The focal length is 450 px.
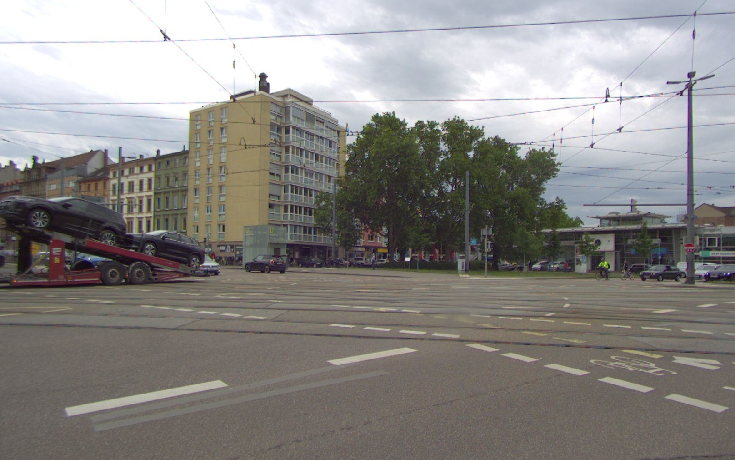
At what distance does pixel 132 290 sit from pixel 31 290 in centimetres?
290

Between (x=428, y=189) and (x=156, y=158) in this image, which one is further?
(x=156, y=158)

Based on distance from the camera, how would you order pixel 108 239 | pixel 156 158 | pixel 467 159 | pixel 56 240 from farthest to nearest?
pixel 156 158, pixel 467 159, pixel 108 239, pixel 56 240

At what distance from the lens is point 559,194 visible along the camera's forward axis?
64.9 metres

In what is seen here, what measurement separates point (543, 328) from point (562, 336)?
862 millimetres

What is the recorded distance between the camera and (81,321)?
25.6 ft

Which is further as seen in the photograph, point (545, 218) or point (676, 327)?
point (545, 218)

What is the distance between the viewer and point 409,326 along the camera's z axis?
8151mm

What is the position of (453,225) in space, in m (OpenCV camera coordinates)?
(11.04, -0.52, 58.53)

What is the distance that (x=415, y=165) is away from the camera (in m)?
55.6

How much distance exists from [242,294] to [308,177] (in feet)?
179

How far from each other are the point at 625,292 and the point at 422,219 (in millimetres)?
40324

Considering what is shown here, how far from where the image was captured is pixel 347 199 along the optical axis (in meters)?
59.2

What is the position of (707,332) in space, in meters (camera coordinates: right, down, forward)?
(6.27, 1.83, 8.55)

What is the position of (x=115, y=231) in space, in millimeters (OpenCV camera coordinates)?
(-10778, 44, 18633)

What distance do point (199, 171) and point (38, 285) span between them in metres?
54.0

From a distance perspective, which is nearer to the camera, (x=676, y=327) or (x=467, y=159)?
(x=676, y=327)

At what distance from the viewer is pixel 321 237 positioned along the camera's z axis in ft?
229

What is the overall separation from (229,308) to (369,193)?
151ft

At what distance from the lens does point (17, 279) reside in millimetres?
15148

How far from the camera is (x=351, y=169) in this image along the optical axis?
64.1 meters

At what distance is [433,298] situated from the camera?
14.0m

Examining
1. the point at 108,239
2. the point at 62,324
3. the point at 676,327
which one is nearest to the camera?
the point at 62,324
